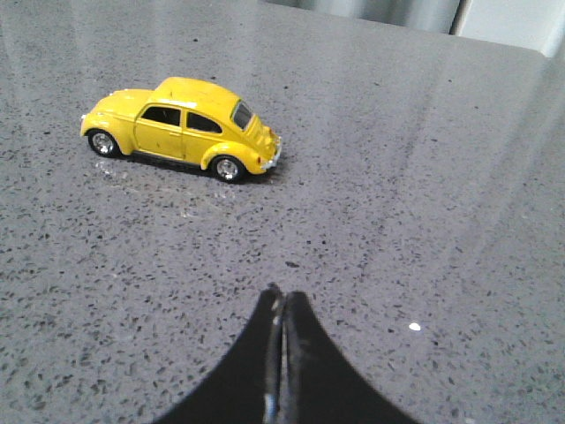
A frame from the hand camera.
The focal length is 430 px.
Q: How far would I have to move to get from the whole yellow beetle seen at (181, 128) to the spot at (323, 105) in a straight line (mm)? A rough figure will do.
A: Roughly 149 mm.
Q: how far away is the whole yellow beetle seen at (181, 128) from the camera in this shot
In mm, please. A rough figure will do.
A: Estimated at 226 mm.
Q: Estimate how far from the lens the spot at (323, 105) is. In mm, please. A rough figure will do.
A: Its depth is about 342 mm.
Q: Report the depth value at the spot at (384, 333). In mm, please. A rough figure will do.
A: The spot at (384, 333) sits about 171 mm away.
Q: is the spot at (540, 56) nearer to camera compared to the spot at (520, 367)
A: No.
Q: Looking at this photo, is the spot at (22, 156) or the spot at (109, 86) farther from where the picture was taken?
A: Looks like the spot at (109, 86).
